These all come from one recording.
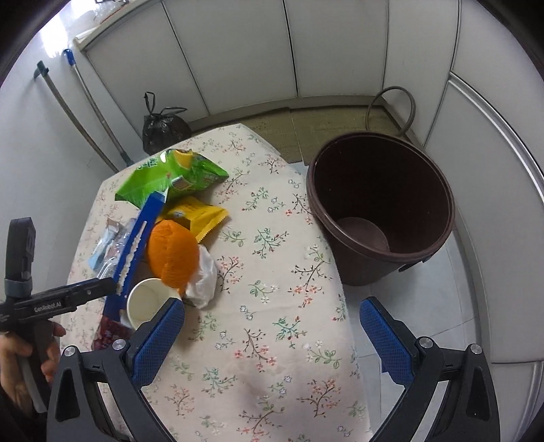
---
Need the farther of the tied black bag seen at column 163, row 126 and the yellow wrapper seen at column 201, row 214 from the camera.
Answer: tied black bag
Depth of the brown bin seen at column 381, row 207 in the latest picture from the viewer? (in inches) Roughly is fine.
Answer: 19
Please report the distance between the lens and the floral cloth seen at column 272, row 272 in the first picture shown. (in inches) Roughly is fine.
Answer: 11
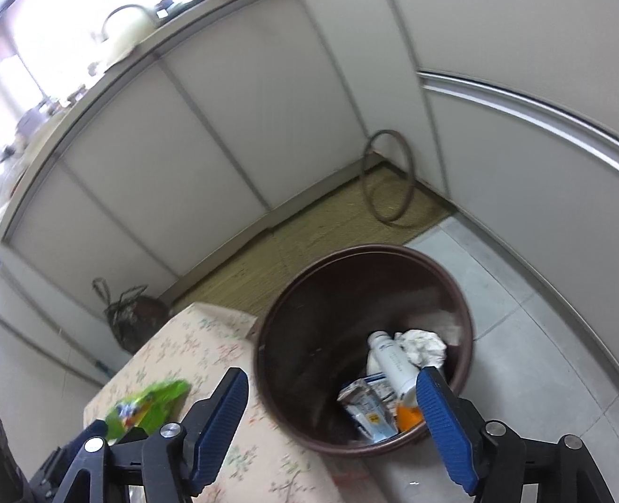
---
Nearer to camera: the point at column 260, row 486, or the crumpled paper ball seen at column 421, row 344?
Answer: point at column 260, row 486
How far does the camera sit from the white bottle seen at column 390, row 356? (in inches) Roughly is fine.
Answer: 17
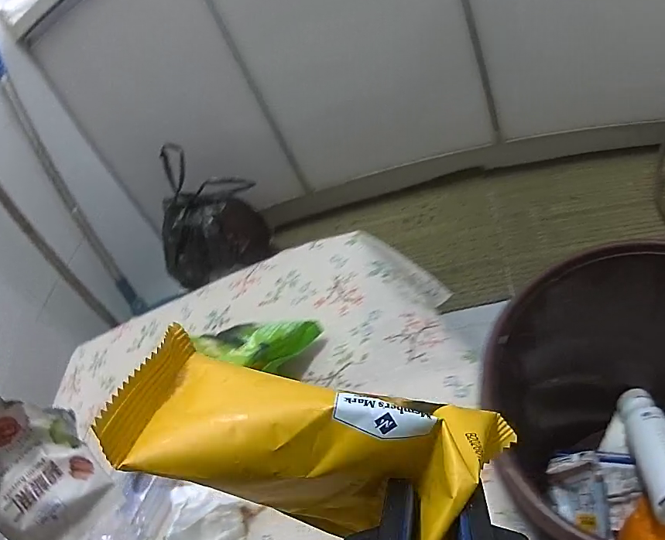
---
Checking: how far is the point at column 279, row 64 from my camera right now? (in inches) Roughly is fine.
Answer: 33
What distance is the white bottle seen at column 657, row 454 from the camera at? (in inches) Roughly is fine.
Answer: 13
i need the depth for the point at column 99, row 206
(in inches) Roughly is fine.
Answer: 38
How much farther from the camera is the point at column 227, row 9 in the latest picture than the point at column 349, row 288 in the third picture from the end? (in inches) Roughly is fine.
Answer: 10
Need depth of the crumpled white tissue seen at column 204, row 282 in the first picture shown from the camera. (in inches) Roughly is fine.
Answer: 10
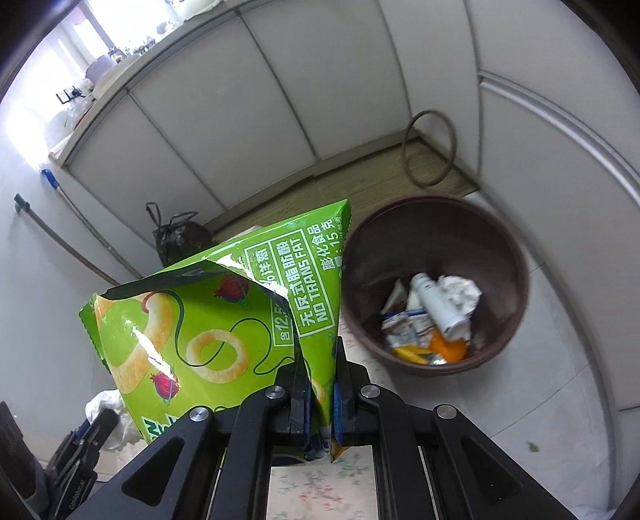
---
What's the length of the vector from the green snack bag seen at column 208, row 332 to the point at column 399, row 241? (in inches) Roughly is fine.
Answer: 14
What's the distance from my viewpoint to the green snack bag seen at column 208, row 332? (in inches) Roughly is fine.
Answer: 4
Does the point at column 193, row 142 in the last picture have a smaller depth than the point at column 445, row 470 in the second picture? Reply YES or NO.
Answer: NO
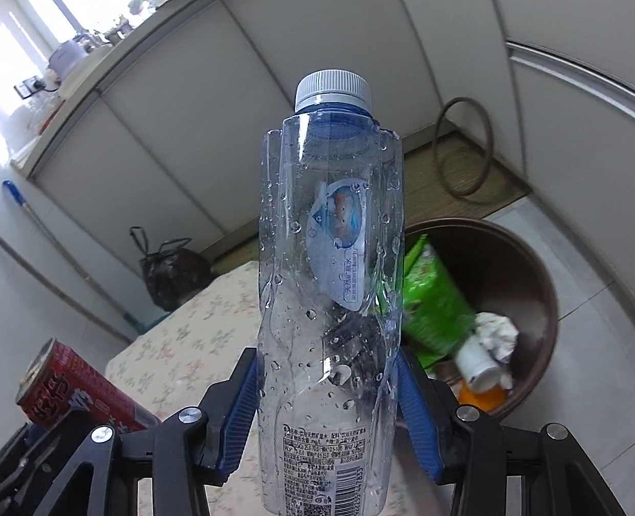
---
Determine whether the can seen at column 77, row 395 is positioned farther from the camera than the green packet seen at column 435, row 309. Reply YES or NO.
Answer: NO
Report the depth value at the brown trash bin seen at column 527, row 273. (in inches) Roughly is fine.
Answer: 12
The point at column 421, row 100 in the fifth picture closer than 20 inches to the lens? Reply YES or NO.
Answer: NO
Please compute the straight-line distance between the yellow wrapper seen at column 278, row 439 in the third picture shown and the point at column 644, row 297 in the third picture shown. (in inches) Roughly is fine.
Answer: 15
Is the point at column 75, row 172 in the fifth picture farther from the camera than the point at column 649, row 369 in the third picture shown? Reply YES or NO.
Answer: YES
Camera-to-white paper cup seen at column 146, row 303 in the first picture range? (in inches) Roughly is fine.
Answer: 8
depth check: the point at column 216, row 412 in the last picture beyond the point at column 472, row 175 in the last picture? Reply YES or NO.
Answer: NO
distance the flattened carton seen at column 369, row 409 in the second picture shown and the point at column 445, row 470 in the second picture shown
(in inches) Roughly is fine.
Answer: 7
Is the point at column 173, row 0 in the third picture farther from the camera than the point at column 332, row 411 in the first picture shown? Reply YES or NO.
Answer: YES
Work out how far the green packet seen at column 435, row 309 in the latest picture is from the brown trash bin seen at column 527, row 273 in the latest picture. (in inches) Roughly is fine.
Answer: 5
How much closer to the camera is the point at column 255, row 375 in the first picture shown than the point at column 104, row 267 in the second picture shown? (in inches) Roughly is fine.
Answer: 24
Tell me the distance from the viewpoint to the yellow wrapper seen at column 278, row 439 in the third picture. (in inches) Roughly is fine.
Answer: 4
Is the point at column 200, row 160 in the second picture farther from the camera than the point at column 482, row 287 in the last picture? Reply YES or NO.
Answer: YES
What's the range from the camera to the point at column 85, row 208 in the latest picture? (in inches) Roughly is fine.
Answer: 33
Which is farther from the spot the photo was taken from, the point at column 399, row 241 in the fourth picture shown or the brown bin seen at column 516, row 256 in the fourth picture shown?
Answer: point at column 399, row 241 in the fourth picture shown
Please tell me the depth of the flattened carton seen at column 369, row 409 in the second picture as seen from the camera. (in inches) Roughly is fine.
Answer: 17
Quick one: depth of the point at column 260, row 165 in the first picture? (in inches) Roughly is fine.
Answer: 15
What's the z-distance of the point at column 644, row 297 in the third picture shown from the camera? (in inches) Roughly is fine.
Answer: 14
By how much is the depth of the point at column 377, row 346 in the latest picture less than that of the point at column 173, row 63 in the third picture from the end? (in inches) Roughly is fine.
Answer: 29
